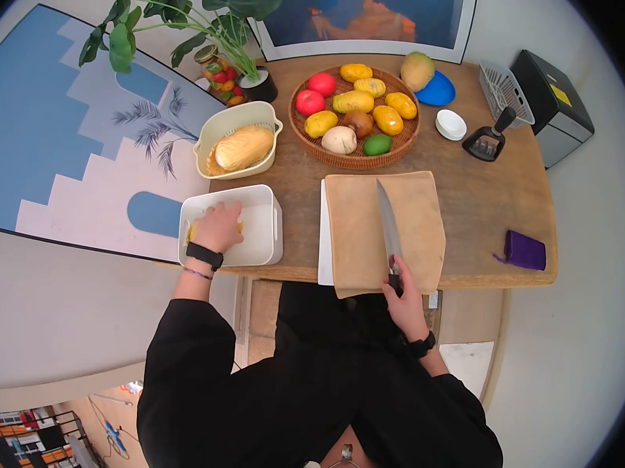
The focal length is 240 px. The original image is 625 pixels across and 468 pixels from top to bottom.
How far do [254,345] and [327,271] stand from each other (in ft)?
3.129

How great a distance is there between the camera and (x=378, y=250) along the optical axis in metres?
0.511

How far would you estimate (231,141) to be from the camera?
53.9 centimetres

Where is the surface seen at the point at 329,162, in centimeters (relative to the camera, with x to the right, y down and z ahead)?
(4.5, -17.7, 57.4)

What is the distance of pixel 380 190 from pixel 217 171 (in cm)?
41.2

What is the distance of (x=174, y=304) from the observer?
0.350 m

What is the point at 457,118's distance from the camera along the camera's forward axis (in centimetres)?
51.5

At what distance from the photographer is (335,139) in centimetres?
51.0

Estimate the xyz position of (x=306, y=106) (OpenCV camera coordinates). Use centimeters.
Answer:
(-1.0, -33.4, 56.3)

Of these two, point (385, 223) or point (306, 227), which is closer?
point (385, 223)

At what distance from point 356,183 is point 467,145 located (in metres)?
0.347

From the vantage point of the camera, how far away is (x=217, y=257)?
37.5 centimetres

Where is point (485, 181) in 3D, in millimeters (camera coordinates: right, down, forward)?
(468, -144, 511)

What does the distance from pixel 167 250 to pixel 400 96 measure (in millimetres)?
703

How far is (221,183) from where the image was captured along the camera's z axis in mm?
629

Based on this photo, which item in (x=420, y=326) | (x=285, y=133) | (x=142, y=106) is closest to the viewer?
(x=420, y=326)

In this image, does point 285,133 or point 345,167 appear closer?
point 345,167

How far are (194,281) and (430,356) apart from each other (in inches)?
17.18

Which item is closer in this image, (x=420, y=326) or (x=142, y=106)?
(x=420, y=326)

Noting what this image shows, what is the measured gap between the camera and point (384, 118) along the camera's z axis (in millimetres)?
522

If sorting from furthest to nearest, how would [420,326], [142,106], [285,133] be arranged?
[285,133] > [142,106] > [420,326]

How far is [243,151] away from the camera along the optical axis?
555mm

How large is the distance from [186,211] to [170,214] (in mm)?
48
